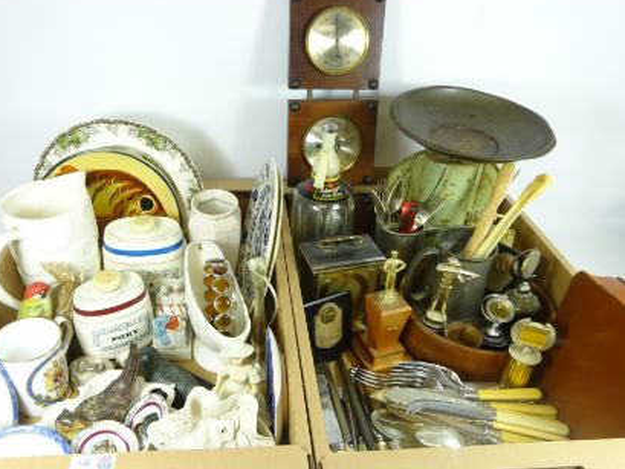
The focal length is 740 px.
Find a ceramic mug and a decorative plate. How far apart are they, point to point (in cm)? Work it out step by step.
Ceramic mug: at (45, 232), depth ~ 97.3 cm
Decorative plate: at (132, 153), depth ~ 108.4 cm
Difference across the image ~ 15.2 cm
Depth difference = 108.4 - 97.3 = 11.1 cm
Straight-line distance = sqrt(difference across the image**2 + depth difference**2) = sqrt(15.2**2 + 11.1**2) = 18.8 cm
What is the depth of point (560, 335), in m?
0.954
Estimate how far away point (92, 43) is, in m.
1.086
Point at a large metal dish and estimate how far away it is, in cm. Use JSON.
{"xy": [471, 124], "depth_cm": 105.8}
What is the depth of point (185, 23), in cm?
107.6
